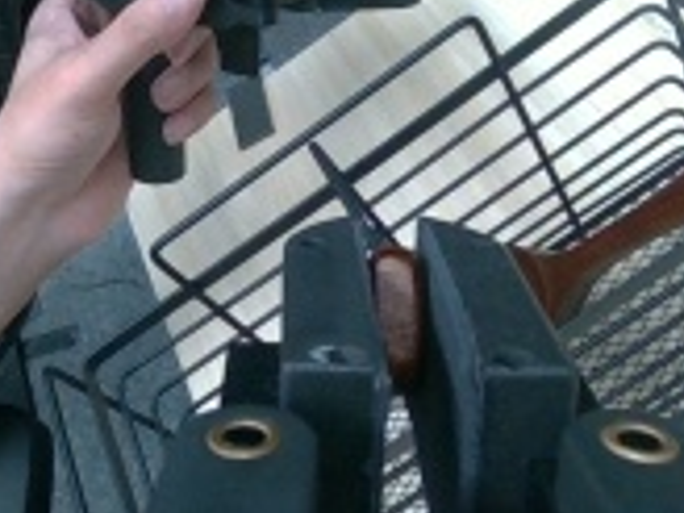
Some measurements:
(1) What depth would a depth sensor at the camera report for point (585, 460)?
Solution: approximately 69 mm
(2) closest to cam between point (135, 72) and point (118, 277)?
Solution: point (135, 72)
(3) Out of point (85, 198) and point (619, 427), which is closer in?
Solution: point (619, 427)
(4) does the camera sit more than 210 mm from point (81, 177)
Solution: yes
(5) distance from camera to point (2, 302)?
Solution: approximately 372 mm
